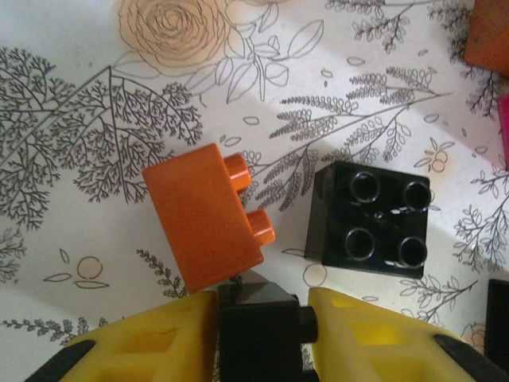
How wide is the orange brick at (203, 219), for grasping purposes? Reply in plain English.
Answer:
19 mm
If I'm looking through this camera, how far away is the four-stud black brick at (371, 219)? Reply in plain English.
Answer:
Depth: 90 mm.
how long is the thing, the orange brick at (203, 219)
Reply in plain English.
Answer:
Around 31 mm, longest side.
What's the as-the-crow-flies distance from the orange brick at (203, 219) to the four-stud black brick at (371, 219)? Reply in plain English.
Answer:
Around 49 mm, point to point.
